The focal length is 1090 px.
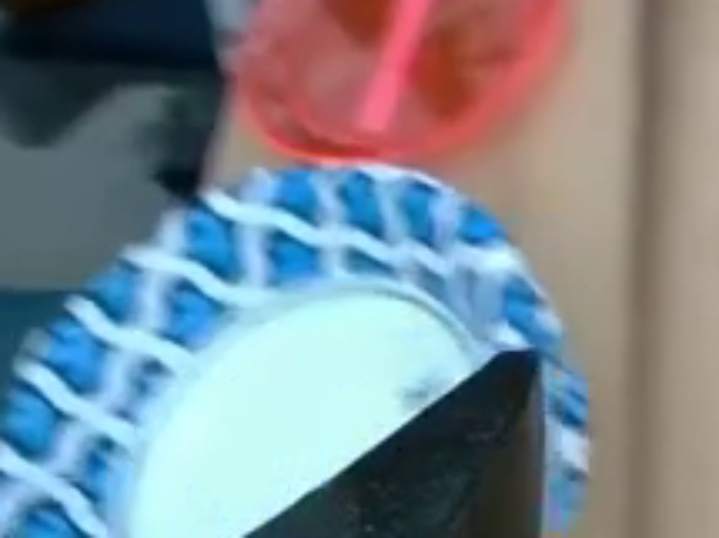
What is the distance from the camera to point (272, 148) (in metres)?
0.50

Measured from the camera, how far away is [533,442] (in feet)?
0.31

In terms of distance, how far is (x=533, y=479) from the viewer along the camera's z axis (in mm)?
95

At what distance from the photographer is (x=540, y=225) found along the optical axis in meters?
0.42

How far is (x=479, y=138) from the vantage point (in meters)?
0.45

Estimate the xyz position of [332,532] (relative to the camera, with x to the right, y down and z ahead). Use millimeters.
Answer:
(-1, 16, 71)

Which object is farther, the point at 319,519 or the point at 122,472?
the point at 122,472

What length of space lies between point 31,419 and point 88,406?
18mm

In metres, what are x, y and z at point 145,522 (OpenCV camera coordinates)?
(-0.066, 0.083, 0.388)

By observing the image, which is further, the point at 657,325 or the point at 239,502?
the point at 657,325

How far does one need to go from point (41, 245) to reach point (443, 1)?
131.4 cm

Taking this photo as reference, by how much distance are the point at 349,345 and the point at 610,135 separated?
134 mm

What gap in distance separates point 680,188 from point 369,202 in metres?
0.14

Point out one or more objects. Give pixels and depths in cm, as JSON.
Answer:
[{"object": "blue-and-white plate", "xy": [259, 399], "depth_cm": 40.7}]

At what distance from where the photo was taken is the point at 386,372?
0.39 metres

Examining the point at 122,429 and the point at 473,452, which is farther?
the point at 122,429

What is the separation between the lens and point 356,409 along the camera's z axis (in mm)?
386

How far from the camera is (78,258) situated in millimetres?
1669
